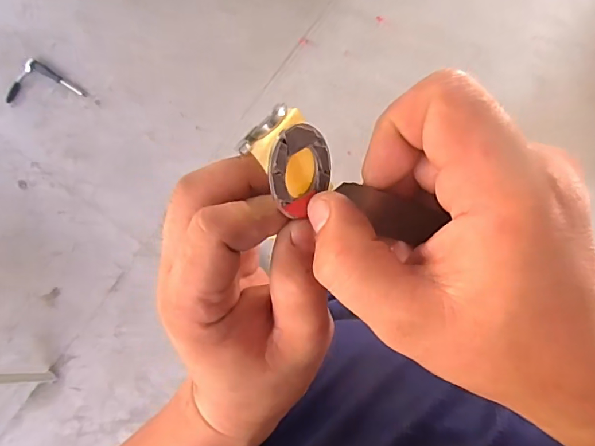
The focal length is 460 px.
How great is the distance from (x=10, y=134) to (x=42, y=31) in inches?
13.64

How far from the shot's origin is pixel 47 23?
55.27 inches

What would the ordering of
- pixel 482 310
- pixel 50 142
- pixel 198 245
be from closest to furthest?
pixel 482 310
pixel 198 245
pixel 50 142

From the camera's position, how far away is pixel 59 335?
1.41 metres

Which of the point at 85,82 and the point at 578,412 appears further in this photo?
the point at 85,82

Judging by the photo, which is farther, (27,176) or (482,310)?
(27,176)

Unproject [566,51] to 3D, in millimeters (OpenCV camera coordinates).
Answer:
(754, -480, 1347)

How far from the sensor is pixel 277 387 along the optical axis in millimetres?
210

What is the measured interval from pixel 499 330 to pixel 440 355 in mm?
22

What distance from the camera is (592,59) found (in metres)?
1.35

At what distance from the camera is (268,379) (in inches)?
8.11

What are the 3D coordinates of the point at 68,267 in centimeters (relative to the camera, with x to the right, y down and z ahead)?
(-72.3, 14.1, 140.6)

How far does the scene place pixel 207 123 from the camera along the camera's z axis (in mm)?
1426

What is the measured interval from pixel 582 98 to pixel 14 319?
5.948ft

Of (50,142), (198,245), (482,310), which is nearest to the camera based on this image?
(482,310)

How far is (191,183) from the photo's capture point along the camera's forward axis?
0.20m

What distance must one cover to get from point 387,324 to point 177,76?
55.17 inches

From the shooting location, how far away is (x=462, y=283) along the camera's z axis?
0.523ft

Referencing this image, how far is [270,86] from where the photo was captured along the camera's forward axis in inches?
56.53

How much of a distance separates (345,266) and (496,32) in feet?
4.80

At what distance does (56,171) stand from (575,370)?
4.703ft

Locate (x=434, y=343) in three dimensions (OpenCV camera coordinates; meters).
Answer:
(0.048, 0.043, 0.165)

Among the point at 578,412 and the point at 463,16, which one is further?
the point at 463,16
